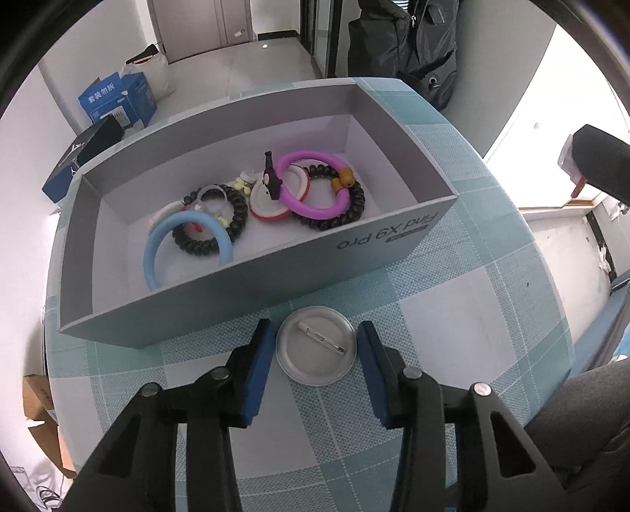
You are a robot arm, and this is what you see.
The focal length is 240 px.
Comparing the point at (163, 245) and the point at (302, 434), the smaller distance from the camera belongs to the point at (302, 434).
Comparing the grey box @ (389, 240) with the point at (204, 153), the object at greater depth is the point at (204, 153).
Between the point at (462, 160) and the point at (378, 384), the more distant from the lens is the point at (462, 160).
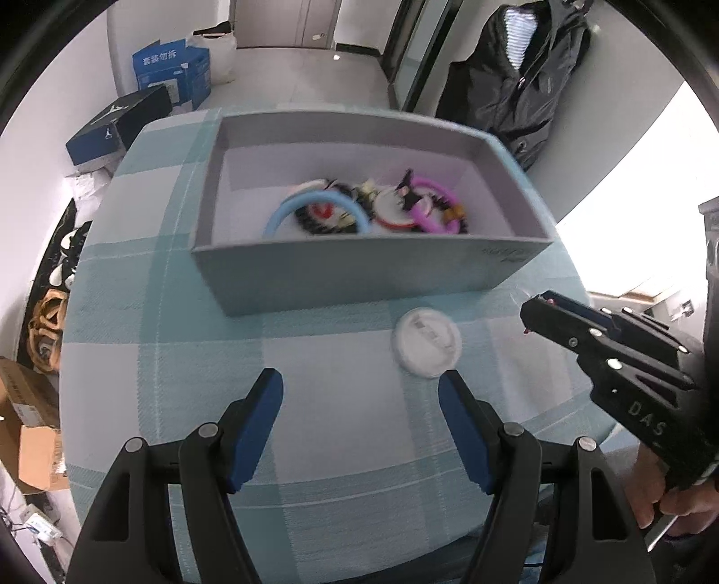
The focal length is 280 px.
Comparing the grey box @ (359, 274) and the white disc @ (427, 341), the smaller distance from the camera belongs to the grey box.
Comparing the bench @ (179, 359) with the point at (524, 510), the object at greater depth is the bench @ (179, 359).
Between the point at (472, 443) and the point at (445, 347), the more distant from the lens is the point at (445, 347).
